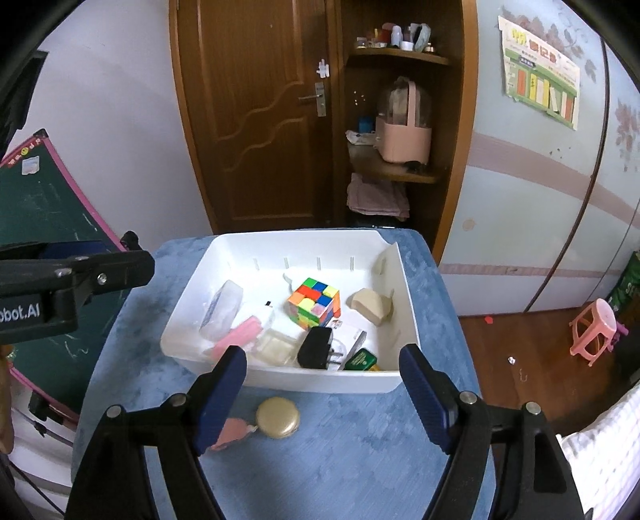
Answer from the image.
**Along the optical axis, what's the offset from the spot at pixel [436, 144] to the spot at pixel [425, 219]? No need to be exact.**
about 190 mm

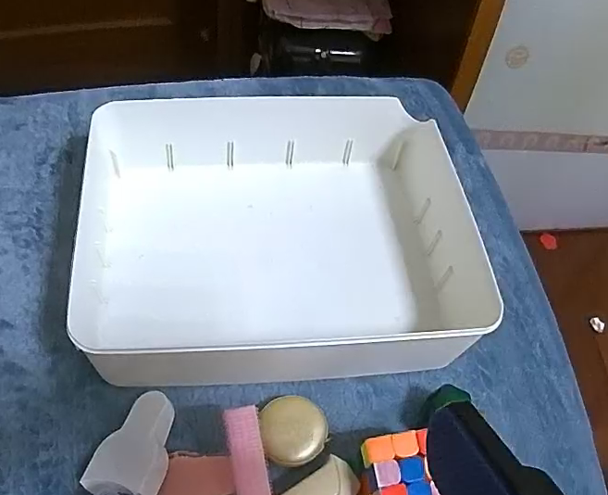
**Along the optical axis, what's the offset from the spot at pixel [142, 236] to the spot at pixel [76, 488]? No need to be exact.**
about -135 mm

